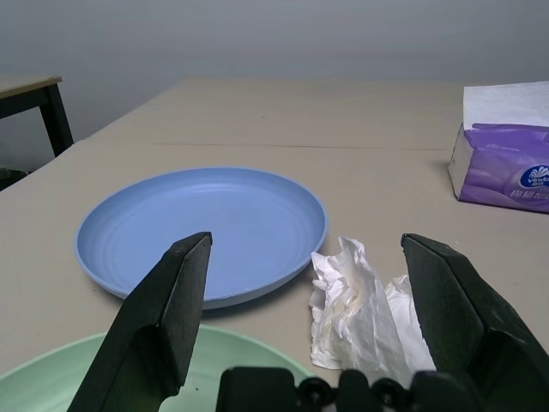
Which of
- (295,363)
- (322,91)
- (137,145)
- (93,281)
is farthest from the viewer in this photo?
(322,91)

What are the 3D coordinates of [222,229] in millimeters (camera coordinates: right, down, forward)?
(-45, 18, 288)

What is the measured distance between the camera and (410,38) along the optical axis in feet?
4.109

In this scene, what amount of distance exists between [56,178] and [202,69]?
3.616 feet

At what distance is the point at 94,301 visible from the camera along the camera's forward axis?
0.218m

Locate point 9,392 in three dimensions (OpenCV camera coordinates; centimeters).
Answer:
(-12.5, 8.7, 15.7)

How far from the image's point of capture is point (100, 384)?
0.062 m

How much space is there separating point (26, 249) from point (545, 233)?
0.439 metres

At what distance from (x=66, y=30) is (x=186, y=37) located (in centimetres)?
48.3

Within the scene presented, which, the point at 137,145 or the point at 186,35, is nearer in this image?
the point at 137,145

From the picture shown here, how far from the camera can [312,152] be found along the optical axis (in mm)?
465

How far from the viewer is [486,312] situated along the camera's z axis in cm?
7.6

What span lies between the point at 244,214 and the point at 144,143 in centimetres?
27.6

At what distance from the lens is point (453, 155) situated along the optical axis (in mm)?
391

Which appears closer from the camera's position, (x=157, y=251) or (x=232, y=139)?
(x=157, y=251)

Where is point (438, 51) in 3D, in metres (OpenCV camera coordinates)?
(0.626, -0.599, 1.276)

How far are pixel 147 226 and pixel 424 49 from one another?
1349 mm

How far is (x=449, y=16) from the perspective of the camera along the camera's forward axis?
1.206 meters

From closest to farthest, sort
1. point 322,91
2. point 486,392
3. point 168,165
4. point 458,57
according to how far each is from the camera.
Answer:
point 486,392
point 168,165
point 322,91
point 458,57

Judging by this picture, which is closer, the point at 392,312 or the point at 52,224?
the point at 392,312

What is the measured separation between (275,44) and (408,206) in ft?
3.770

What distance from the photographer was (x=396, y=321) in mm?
164

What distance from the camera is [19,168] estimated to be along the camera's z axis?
179.1cm
